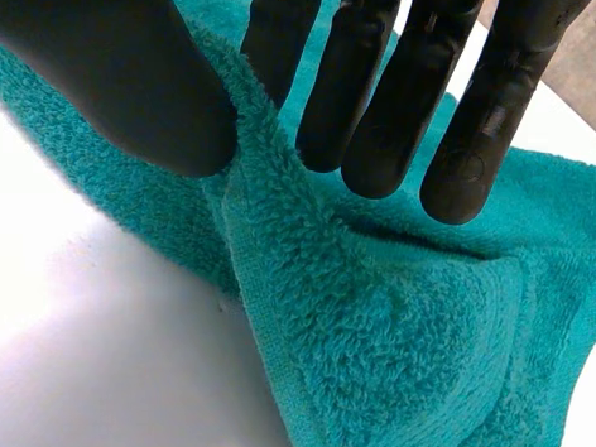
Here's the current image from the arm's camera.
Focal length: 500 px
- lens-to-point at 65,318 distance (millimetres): 144
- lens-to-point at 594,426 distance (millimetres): 233
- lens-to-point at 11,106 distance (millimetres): 176
